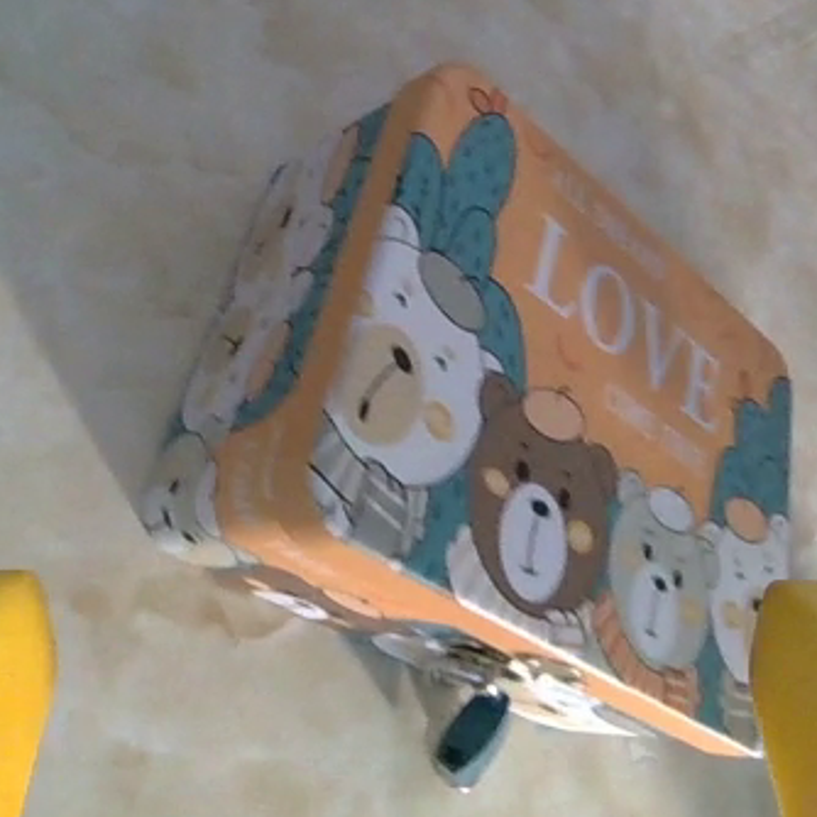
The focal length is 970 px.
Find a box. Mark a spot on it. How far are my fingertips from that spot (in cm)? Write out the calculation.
Where the fingertips would meet: at (403, 626), depth ~ 9.4 cm
Box: at (473, 419), depth ~ 21.6 cm
Ahead = object depth - fingertip depth = 21.6 - 9.4 = 12.2 cm
Right of the fingertips ~ 1.7 cm
Down from the fingertips ~ -0.2 cm
Distance = sqrt(ahead**2 + right**2 + down**2) = sqrt(12.2**2 + 1.7**2 + (-0.2)**2) = 12.3 cm
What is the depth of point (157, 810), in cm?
21.9
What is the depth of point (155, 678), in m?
0.227
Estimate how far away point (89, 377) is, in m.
0.236
